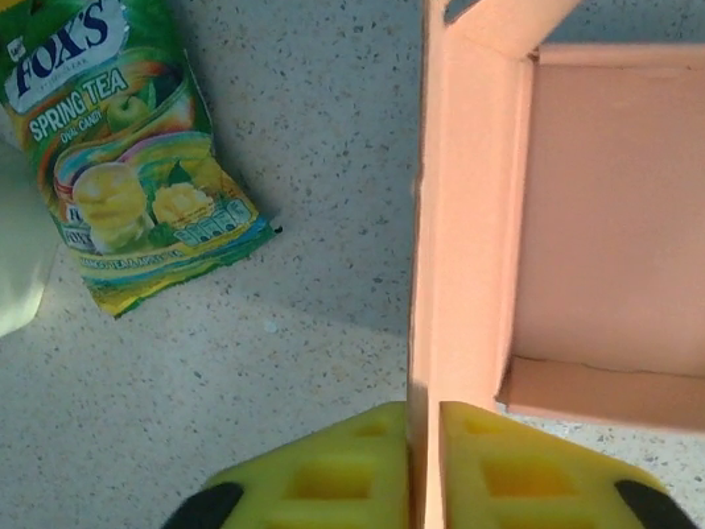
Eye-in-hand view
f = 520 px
**Which way across the photo must the green packet be dragged so that it reaches the box near 623,197? Answer right or left.**
right

**Should the gripper move down or up in the image to line up with the green packet?**
up

**In image coordinates, must the green packet move up or down to reach the box near 623,197?**
down

**Say the robot moves its gripper 30 cm forward in the direction it's pointing. Would the fingertips end up short of where they'd be level with the green packet? Yes or no?**
no

